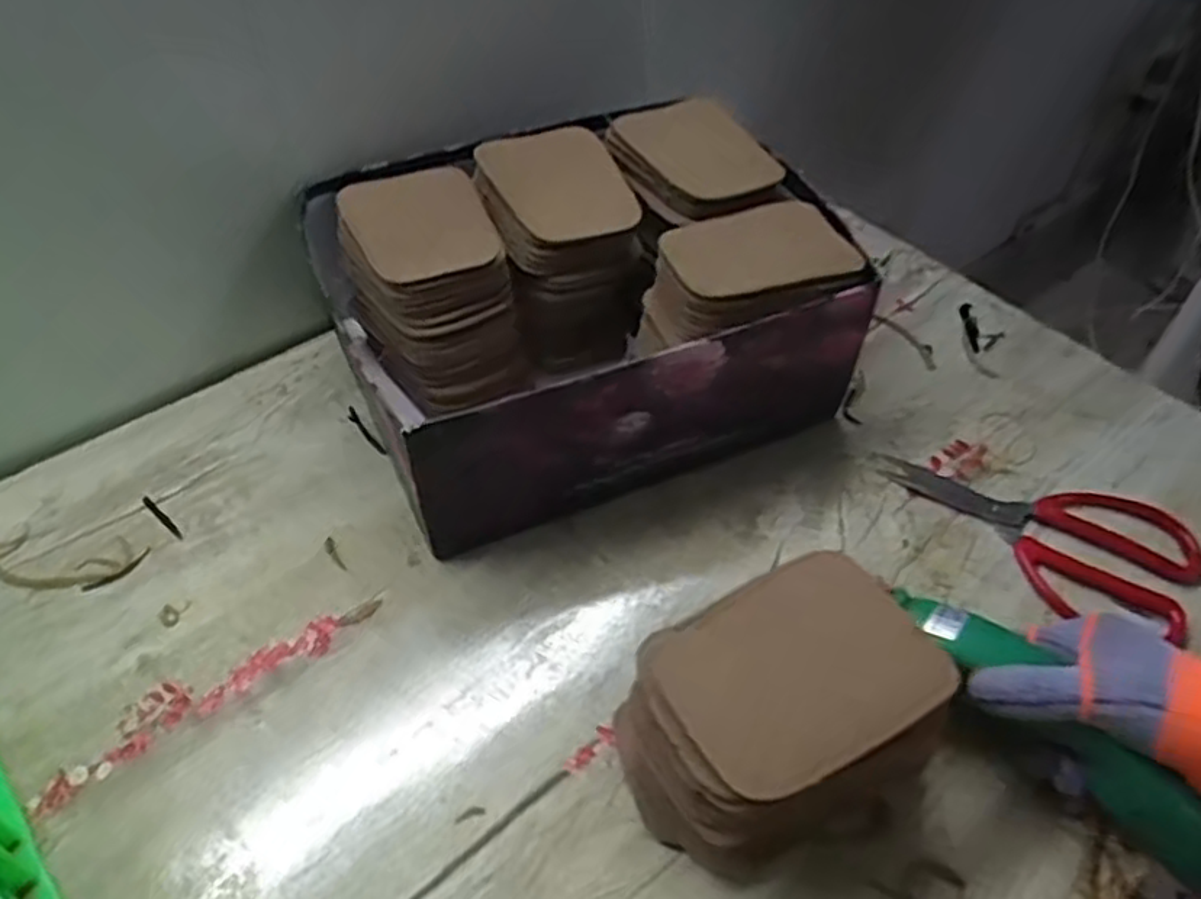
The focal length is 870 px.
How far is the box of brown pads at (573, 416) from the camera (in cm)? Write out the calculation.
Endpoints: (383, 449), (877, 271)
Actual span ~ 35.8 cm
Span in the image = sqrt((877 - 383)**2 + (449 - 271)**2) = 525 px
Depth = focal length * actual span / span in the image = 870 * 35.8 / 525 = 59.3 cm
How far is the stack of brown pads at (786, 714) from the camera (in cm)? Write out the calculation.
Endpoints: (645, 827), (950, 656)
Actual span ~ 16.7 cm
Span in the image = sqrt((950 - 645)**2 + (827 - 656)**2) = 350 px
Depth = focal length * actual span / span in the image = 870 * 16.7 / 350 = 41.5 cm
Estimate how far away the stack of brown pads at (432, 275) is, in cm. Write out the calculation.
Endpoints: (404, 174), (461, 410)
Actual span ~ 16.5 cm
Span in the image = sqrt((461 - 404)**2 + (410 - 174)**2) = 243 px
Depth = focal length * actual span / span in the image = 870 * 16.5 / 243 = 59.1 cm
